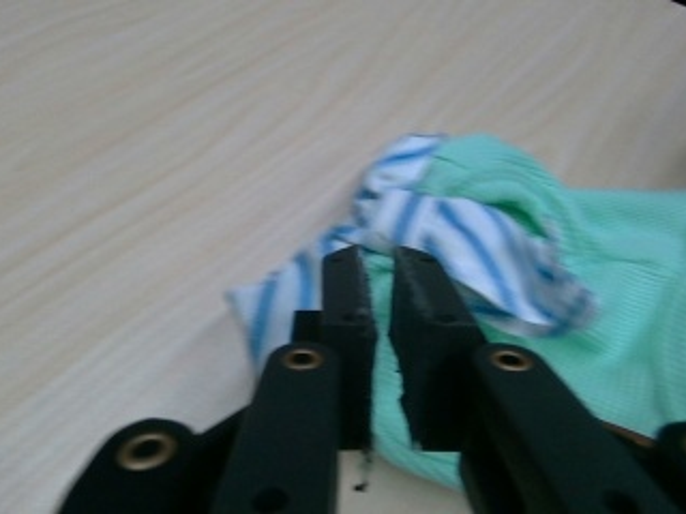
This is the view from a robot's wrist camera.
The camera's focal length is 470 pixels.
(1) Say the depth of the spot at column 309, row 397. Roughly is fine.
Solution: about 6 centimetres
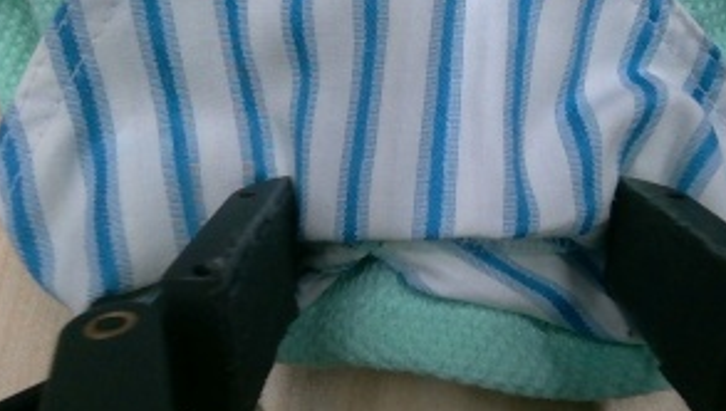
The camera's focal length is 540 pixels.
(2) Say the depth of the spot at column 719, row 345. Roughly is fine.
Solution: about 7 centimetres
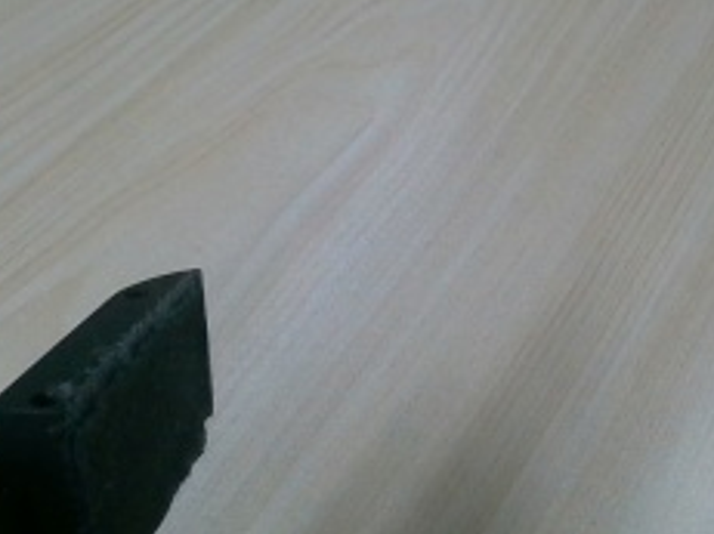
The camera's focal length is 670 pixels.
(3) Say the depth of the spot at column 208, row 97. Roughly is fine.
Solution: about 19 centimetres
